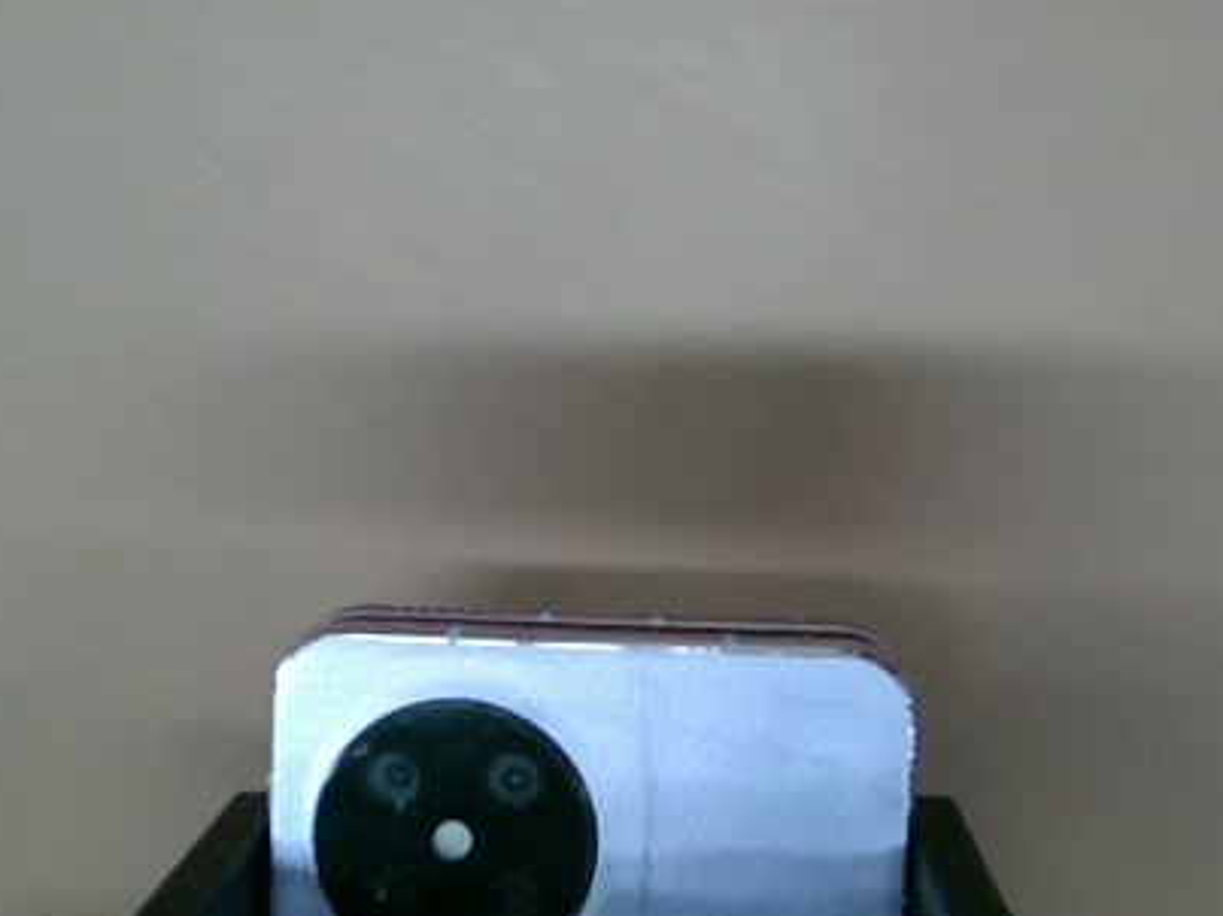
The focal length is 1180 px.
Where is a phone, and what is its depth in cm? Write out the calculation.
Location: (593, 856)
Endpoints: (275, 855), (903, 870)
Apparent size = √((903 - 275)² + (870 - 855)²) = 628 px
True size ≈ 7.1 cm
Depth = focal length × true size / apparent size = 1180 × 7.1 / 628 = 13.3 cm
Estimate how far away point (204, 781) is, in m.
0.206
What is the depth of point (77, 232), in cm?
19.5
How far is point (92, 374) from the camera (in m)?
0.198
